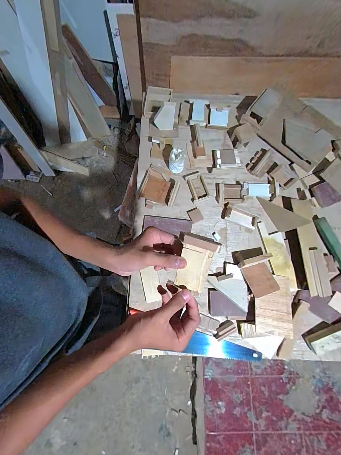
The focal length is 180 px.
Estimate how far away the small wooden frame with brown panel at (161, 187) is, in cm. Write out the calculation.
Endpoints: (142, 180), (177, 193)
True size: about 15.4 cm
Size in pixels = sqrt((177 - 142)^2 + (193 - 180)^2) = 37 px
Distance = focal length * true size / size in pixels = 180 * 15.4 / 37 = 74.9 cm
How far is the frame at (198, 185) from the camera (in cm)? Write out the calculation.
Endpoints: (192, 172), (201, 201)
True size: about 12.3 cm
Size in pixels = sqrt((201 - 192)^2 + (201 - 172)^2) = 30 px
Distance = focal length * true size / size in pixels = 180 * 12.3 / 30 = 73.8 cm
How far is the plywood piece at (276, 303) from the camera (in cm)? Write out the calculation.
Endpoints: (274, 275), (276, 336)
True size: about 22.0 cm
Size in pixels = sqrt((276 - 274)^2 + (336 - 275)^2) = 61 px
Distance = focal length * true size / size in pixels = 180 * 22.0 / 61 = 64.9 cm
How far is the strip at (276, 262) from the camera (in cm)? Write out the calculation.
Endpoints: (259, 221), (293, 293)
True size: about 31.4 cm
Size in pixels = sqrt((293 - 259)^2 + (293 - 221)^2) = 80 px
Distance = focal length * true size / size in pixels = 180 * 31.4 / 80 = 70.7 cm
